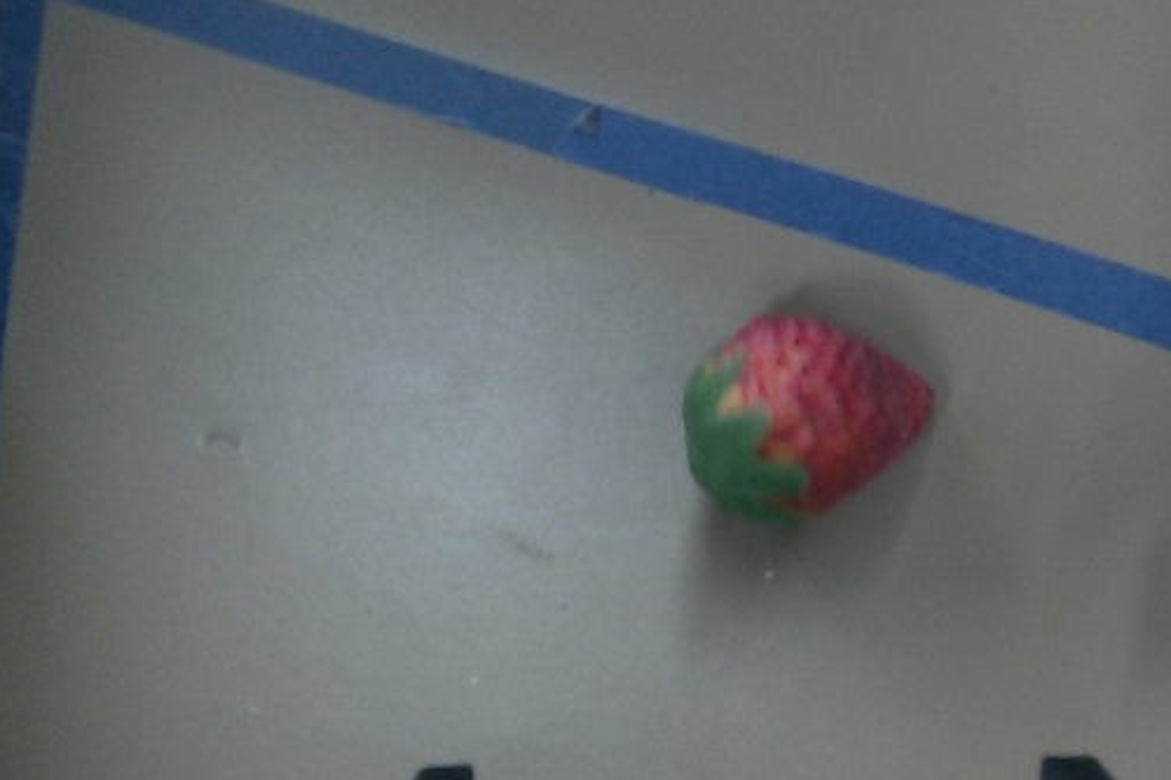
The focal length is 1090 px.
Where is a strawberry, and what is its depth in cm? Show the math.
Position in the image: (799, 408)
Endpoints: (715, 496), (867, 344)
Apparent size = sqrt((867 - 715)^2 + (496 - 344)^2) = 215 px
True size: about 3.3 cm
Distance from the camera = focal length * true size / apparent size = 1090 * 3.3 / 215 = 16.7 cm
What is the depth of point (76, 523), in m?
0.207
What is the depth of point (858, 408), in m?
0.155
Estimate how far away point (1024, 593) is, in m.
0.178
